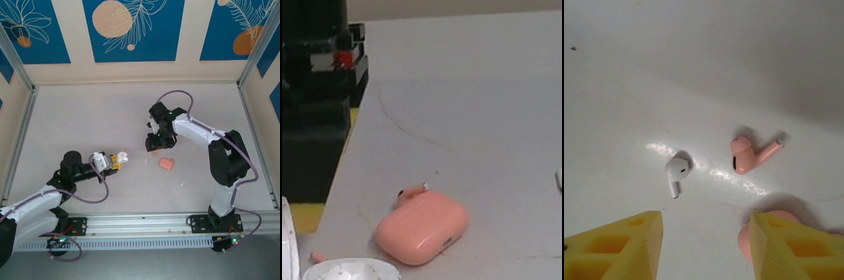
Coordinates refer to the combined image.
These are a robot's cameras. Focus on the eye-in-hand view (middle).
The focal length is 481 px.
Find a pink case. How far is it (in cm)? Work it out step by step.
Location: (422, 230)
Endpoints: (394, 209), (448, 246)
Size in pixels = √((448 - 394)² + (246 - 209)²) = 65 px
True size ≈ 4.5 cm
Distance from the camera = focal length × true size / size in pixels = 481 × 4.5 / 65 = 33.3 cm
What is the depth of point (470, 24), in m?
0.612
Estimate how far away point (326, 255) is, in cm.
33.6
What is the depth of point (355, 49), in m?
0.214
